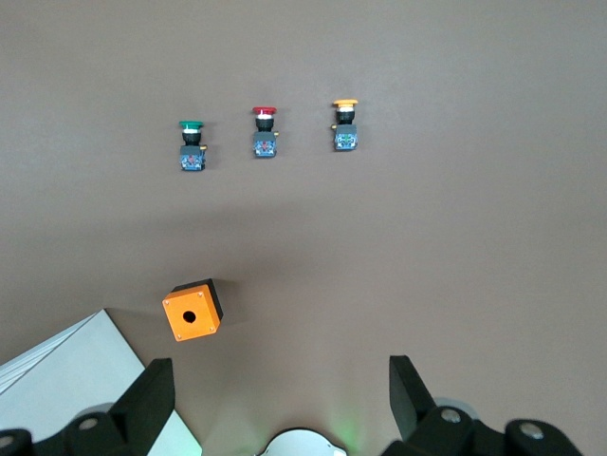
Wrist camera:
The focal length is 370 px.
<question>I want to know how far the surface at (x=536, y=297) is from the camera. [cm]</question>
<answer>67.4 cm</answer>
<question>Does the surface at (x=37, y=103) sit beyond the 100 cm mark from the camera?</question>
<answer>no</answer>
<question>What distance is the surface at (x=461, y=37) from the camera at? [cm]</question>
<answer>57.4 cm</answer>
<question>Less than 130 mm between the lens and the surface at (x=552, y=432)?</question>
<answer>yes</answer>
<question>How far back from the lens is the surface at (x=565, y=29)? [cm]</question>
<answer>57.2 cm</answer>
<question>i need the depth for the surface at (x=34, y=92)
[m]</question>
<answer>0.590 m</answer>
